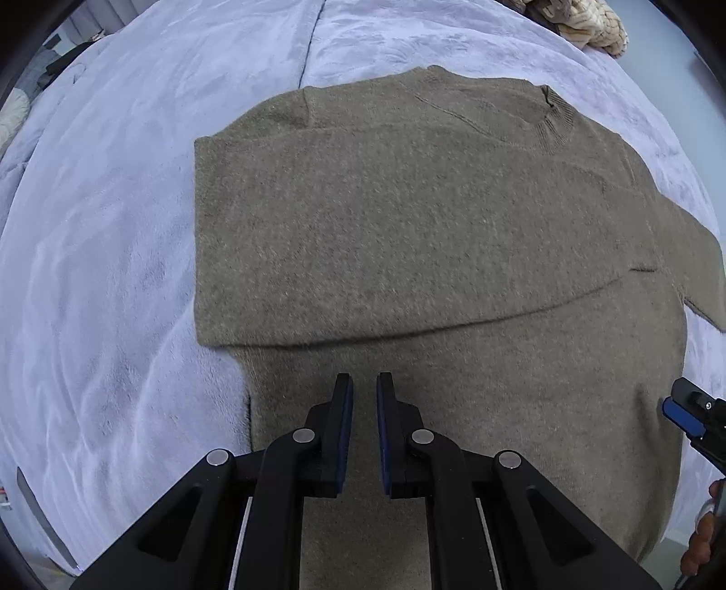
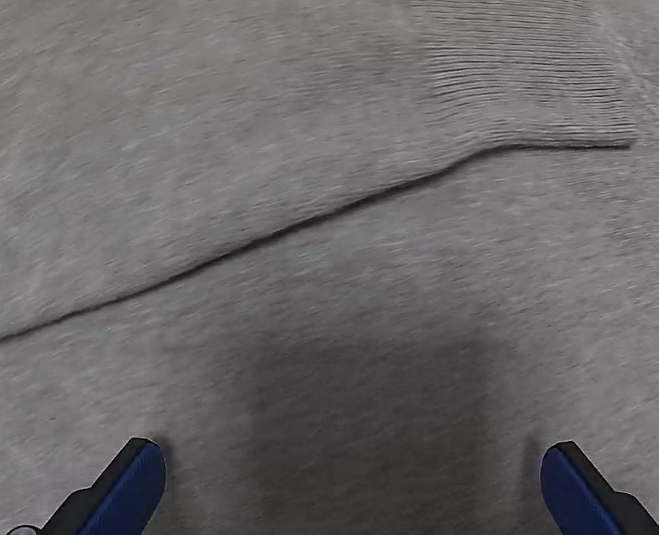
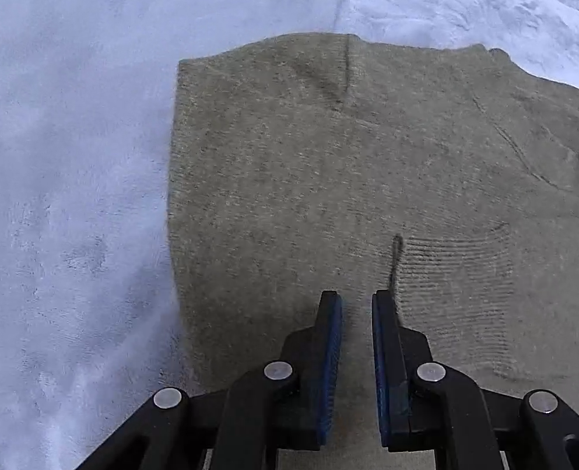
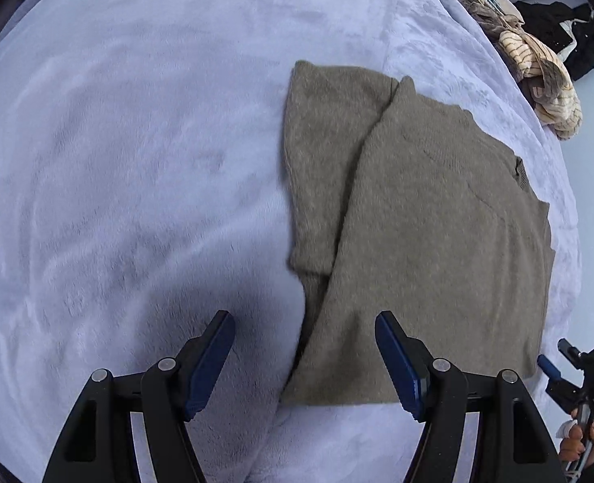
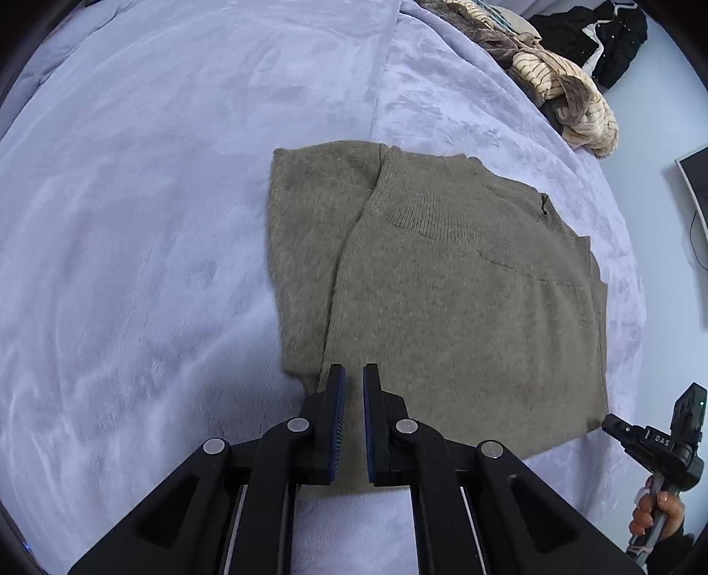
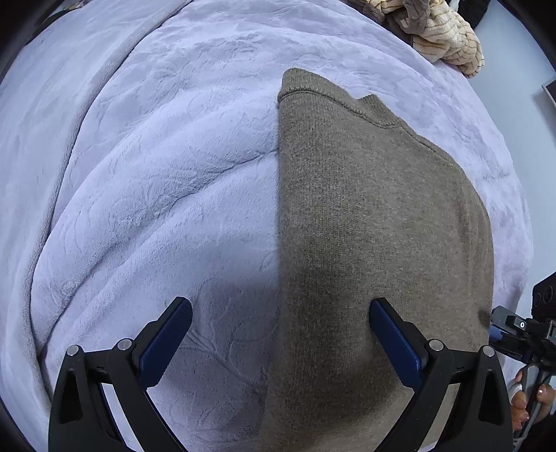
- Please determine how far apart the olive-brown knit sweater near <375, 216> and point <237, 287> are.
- Roughly 9.3 centimeters.
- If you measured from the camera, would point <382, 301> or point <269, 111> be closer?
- Point <382, 301>.
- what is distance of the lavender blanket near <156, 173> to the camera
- Roughly 11.7 centimeters.
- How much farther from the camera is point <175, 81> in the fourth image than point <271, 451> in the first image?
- 6.8 centimeters.
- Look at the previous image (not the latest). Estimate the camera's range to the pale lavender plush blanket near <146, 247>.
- Roughly 14.5 centimeters.
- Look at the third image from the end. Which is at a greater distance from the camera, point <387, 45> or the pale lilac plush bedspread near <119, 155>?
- Point <387, 45>.
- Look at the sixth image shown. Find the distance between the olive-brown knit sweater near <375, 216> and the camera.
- Roughly 12.1 centimeters.
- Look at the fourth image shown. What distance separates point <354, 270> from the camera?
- Roughly 15.3 centimeters.
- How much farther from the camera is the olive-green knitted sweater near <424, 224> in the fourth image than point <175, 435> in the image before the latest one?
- 4.9 centimeters.
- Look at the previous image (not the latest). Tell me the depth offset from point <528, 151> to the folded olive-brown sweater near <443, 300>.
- Roughly -9.1 centimeters.
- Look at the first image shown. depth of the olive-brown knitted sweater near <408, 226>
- Roughly 15.1 centimeters.
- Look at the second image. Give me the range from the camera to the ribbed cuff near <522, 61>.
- Roughly 13.0 centimeters.
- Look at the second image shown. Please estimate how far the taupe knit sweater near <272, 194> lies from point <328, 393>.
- Roughly 5.4 centimeters.
